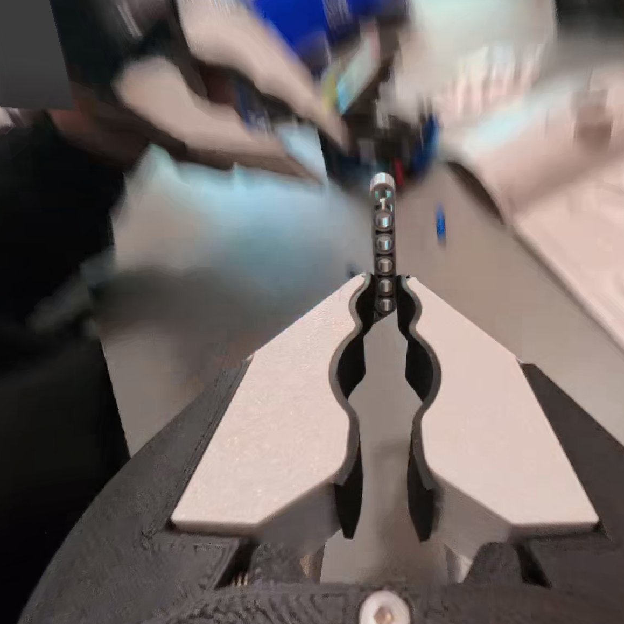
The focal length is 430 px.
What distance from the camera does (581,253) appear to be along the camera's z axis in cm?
18.9

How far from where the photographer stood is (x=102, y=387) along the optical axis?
0.31m

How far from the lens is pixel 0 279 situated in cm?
36.6

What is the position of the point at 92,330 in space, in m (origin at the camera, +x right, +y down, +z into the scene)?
(-0.171, 0.015, 0.387)

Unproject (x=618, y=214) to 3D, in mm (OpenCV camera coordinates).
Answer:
(151, -48, 190)

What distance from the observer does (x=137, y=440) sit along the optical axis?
0.27 metres

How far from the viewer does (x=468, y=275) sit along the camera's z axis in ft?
0.73

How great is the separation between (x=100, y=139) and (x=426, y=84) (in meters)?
0.28

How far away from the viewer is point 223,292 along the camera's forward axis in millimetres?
326

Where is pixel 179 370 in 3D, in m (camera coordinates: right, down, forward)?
(-0.079, 0.037, 0.292)

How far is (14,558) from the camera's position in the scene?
0.21m

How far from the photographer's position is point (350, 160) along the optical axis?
33.2 centimetres

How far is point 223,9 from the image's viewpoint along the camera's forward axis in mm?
218
